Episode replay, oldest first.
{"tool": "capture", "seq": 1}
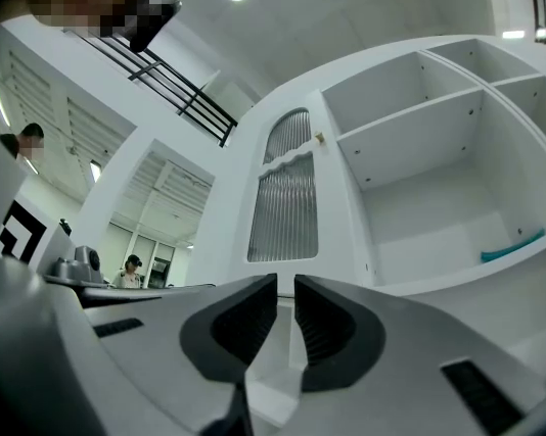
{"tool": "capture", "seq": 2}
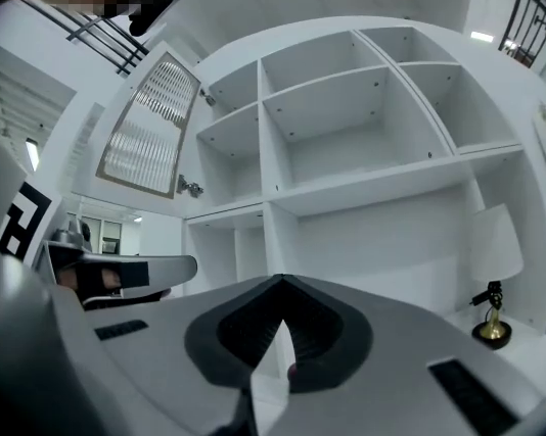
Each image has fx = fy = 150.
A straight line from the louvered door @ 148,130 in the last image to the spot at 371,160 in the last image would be 712mm long.
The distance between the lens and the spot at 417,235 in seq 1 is 314mm.
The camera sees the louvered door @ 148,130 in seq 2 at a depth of 336mm.
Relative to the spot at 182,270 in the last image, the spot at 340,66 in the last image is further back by 326mm.
